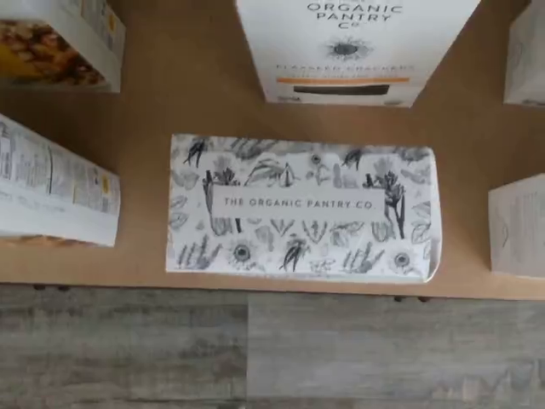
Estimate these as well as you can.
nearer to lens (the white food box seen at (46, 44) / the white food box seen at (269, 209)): The white food box seen at (269, 209)
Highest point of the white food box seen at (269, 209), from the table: 7.5 inches
